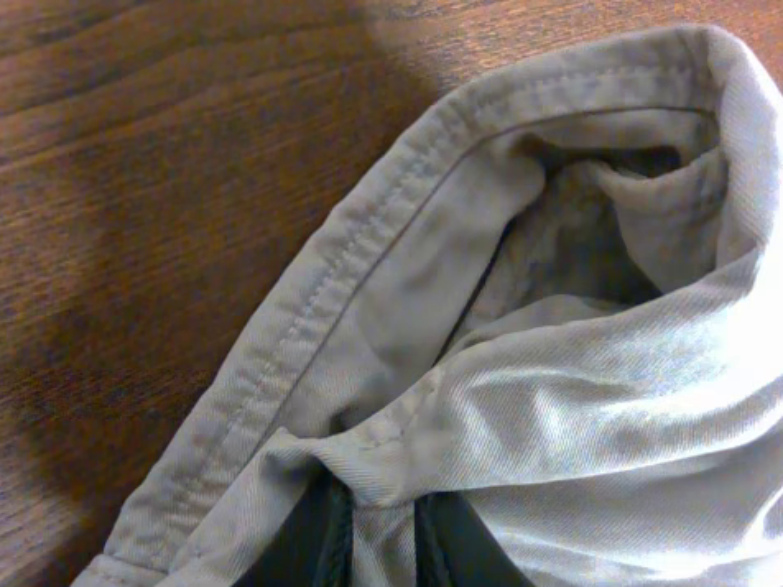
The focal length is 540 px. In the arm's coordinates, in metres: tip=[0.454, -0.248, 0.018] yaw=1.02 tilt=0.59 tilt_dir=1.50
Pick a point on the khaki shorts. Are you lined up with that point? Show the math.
Khaki shorts: at (402, 214)
Spot straight below the gripper: (331, 440)
Gap right in the image: about 0.017 m
Gap up in the image: about 0.047 m
Image right, in the arm's axes = (cos(yaw), sin(yaw)) = (cos(1.02), sin(1.02)) = (0.523, 0.852)
Image up, in the arm's axes = (-sin(yaw), cos(yaw)) = (-0.852, 0.523)
Move = gap right * image right + gap up * image up = 0.017 * (0.523, 0.852) + 0.047 * (-0.852, 0.523) = (-0.031, 0.039) m
Goal = tip + move = (0.454, -0.248) + (-0.031, 0.039) = (0.423, -0.209) m
Length of the move = sqrt((-0.031)^2 + 0.039^2) = 0.050 m
Lined up (within 0.02 m)? 0.050 >= 0.02, so no
